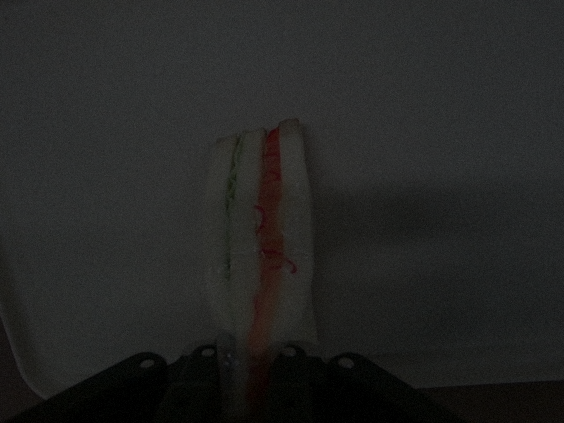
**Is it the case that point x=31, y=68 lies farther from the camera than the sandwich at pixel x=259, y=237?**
yes

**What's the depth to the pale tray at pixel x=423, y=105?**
7.3 inches

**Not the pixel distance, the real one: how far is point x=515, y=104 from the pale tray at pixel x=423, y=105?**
1.9 inches

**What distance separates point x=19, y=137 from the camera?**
8.3 inches

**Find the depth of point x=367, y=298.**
8.3 inches

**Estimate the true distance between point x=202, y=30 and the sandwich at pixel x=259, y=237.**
5.0 inches

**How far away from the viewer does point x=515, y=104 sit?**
7.1 inches

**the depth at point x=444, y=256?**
8.0 inches

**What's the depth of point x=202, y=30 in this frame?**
7.4 inches

